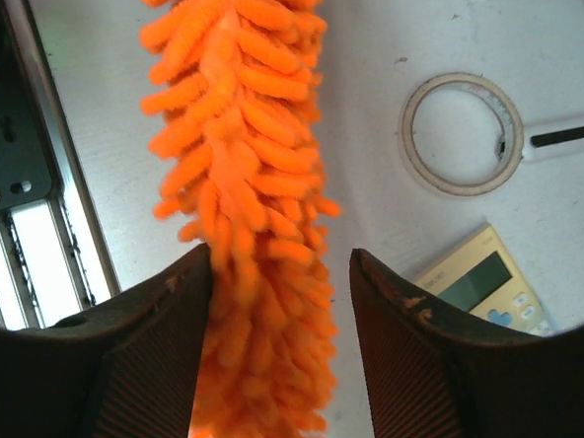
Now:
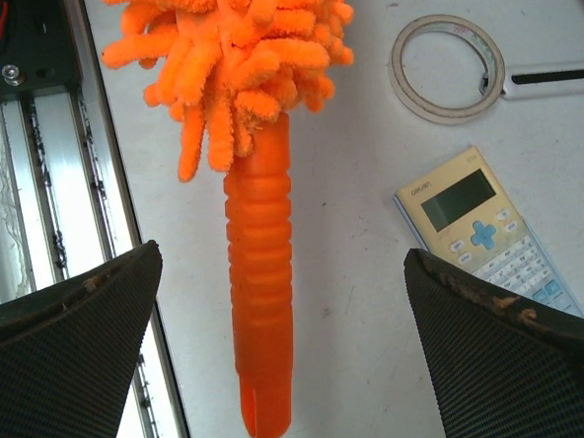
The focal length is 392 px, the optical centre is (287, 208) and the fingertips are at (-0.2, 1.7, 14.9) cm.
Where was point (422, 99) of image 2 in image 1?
[434, 175]
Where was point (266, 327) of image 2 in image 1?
out of view
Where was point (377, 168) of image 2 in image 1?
[386, 256]
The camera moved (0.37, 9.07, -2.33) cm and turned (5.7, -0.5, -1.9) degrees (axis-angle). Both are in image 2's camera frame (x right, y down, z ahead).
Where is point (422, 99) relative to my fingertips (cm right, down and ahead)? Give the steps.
Match in image 1: (434, 175)
Lens distortion: small
Without the rotation = (434, 175) rotated by (-5.7, 0.5, 1.9) degrees = (438, 219)
Disparity in y = 219 − 99 = 120 px
Pixels from centre = 219 − 208 = 11 px
Depth = (focal length × move down − pixels from centre × move ahead) / disparity = (392 × 9.07 − 11 × (-2.33)) / 120 = (3555.44 − (-25.63)) / 120 = 3581.07 / 120 = 29.8 cm
Right of the camera = (x − centre x) × depth / focal length = (422 − 287) × 29.8 / 392 = 10.3 cm
Down from the camera = (y − centre y) × depth / focal length = (99 − 208) × 29.8 / 392 = -8.3 cm
From the fingertips = (right, down, depth) − fingertips = (10.3, -8.3, 29.8) − (-0.2, 1.7, 14.9) = (10.5, -10.0, 14.9) cm
Between the fingers? no
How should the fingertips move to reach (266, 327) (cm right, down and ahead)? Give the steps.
Match in image 1: out of view, so can't triangulate
Depth by eye ≈ 14.0 cm
Right of the camera = (x − centre x) × depth / focal length = (266 − 287) × 14.0 / 392 = -0.8 cm
Down from the camera = (y − centre y) × depth / focal length = (327 − 208) × 14.0 / 392 = 4.2 cm
From the fingertips = (right, down, depth) − fingertips = (-0.8, 4.2, 14.0) − (-0.2, 1.7, 14.9) = (-0.6, 2.5, -0.9) cm
Between the fingers? maybe
